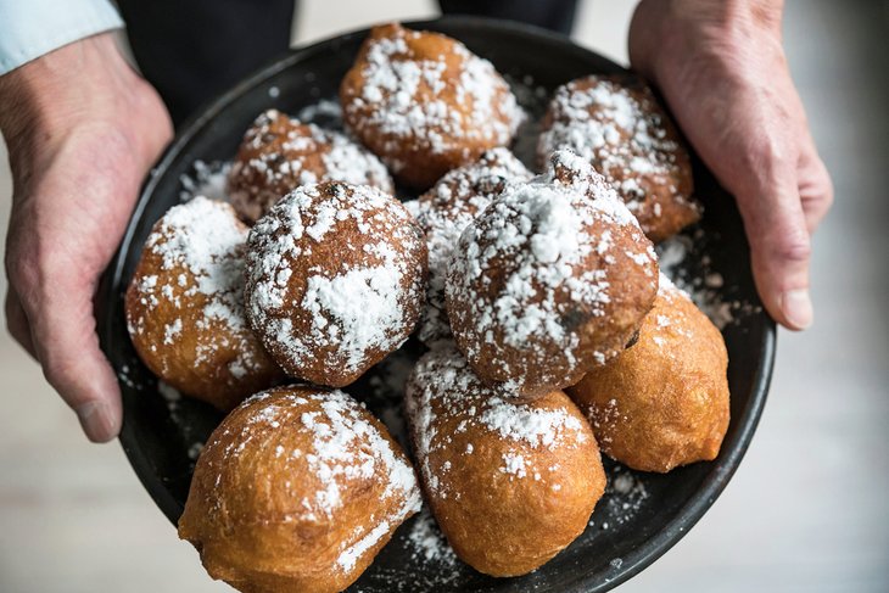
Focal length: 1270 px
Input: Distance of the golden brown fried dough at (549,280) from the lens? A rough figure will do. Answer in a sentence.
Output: The estimated depth of the golden brown fried dough at (549,280) from the camera is 38 centimetres.
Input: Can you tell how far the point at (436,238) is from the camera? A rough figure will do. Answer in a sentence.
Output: Looking through the camera, the point at (436,238) is about 44 centimetres away.
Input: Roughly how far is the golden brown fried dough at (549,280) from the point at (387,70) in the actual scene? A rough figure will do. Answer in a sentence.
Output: distance from the golden brown fried dough at (549,280) to the point at (387,70) is roughly 14 centimetres
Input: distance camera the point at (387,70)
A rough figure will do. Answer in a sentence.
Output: The distance between the camera and the point at (387,70) comes out to 49 centimetres.
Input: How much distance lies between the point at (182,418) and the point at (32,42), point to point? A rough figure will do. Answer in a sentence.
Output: The point at (182,418) and the point at (32,42) are 17 centimetres apart.
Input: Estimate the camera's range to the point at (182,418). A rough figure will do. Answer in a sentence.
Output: The point at (182,418) sits 47 centimetres from the camera.
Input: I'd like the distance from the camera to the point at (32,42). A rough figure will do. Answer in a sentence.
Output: Seen from the camera, the point at (32,42) lies at a depth of 51 centimetres.
